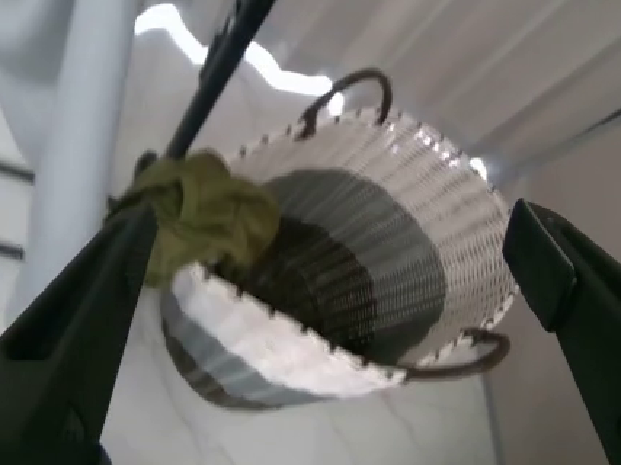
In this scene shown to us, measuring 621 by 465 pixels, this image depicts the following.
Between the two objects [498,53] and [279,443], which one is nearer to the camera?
[279,443]

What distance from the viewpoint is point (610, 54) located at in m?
1.131

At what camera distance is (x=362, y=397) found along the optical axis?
96.5 cm

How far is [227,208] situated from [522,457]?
38.09 inches

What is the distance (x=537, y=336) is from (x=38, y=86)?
1105 millimetres

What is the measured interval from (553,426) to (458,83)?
0.831 m

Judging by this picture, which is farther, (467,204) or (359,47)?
(359,47)

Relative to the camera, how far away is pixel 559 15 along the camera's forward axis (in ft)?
3.411

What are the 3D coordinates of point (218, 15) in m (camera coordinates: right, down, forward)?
(-0.217, -0.512, 1.091)

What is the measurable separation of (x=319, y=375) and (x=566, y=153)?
41.15 inches

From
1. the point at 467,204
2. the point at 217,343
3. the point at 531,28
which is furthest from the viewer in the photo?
the point at 531,28

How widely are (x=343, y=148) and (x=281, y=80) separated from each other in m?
0.659

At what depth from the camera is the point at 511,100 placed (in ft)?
4.152

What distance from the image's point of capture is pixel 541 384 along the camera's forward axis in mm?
1055

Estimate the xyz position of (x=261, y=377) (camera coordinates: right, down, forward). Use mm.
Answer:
(-58, 168, 546)

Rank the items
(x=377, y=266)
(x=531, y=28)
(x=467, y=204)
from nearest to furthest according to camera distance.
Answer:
(x=467, y=204) < (x=377, y=266) < (x=531, y=28)

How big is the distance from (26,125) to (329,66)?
932 mm

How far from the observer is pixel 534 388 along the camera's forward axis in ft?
3.485

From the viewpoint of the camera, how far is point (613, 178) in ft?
3.636

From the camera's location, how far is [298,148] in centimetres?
58.4

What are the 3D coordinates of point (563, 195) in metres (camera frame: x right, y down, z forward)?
(0.629, -0.092, 1.183)

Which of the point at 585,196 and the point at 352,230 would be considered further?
the point at 585,196

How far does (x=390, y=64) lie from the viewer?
46.18 inches
